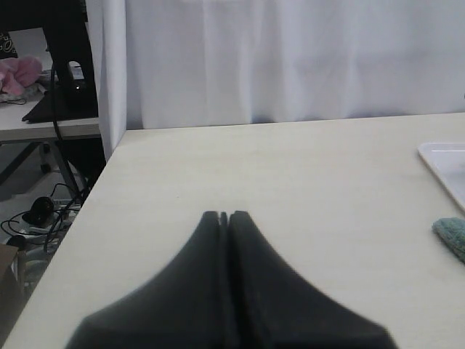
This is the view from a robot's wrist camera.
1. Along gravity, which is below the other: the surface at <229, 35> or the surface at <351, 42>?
surface at <351, 42>
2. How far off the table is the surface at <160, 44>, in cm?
15.9
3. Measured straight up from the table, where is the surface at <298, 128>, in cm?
0.0
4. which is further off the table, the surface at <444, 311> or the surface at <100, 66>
surface at <100, 66>
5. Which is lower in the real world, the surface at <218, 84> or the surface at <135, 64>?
surface at <218, 84>
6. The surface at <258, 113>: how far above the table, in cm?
2.0
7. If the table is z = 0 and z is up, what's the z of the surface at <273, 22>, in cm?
18.2
